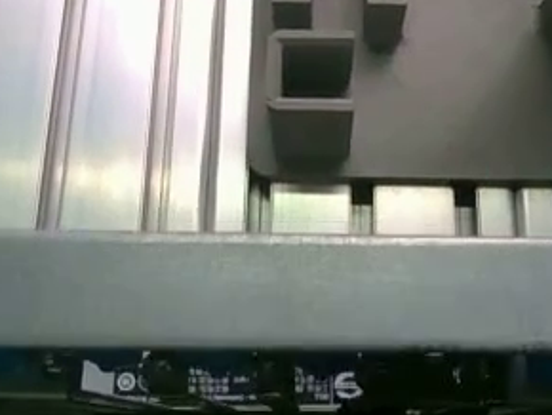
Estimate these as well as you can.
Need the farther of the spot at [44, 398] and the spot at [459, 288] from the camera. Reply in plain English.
the spot at [44, 398]

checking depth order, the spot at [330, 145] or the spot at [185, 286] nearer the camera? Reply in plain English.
The spot at [185, 286] is closer to the camera.

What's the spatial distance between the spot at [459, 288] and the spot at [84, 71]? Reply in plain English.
About 24.1 centimetres apart.

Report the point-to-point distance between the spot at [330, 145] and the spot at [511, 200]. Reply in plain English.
Around 7.5 centimetres.

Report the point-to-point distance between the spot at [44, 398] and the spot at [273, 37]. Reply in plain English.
15.6 centimetres or so.

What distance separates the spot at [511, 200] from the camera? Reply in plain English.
28.9 centimetres or so.

